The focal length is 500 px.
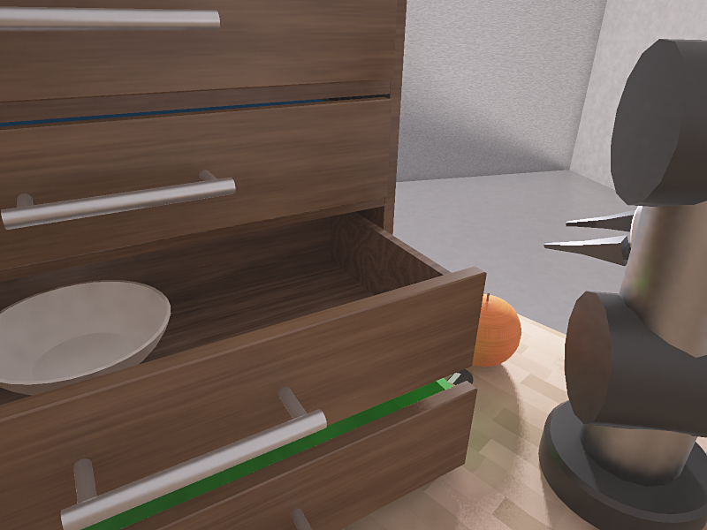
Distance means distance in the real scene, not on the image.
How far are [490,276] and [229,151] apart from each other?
99.72 inches

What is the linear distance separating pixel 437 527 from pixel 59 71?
0.401 m

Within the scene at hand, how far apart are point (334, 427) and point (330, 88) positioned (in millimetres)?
292

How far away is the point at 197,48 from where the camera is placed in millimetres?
312

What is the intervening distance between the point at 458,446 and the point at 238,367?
22.0cm

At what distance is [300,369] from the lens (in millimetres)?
295

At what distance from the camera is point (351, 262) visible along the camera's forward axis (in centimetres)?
50.2

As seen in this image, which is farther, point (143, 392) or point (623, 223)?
point (623, 223)

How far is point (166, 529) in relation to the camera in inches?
11.02

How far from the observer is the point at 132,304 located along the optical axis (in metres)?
0.414

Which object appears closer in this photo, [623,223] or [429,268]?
[429,268]

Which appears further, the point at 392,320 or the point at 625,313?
the point at 625,313

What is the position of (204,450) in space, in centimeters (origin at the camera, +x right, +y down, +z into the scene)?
(-8.4, 10.5, 28.3)

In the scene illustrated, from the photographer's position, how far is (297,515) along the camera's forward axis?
32.8 cm

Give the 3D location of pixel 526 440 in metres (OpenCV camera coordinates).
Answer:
(0.161, 0.163, 0.465)

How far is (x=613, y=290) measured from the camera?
2621 millimetres

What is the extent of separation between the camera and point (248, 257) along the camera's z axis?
0.490m
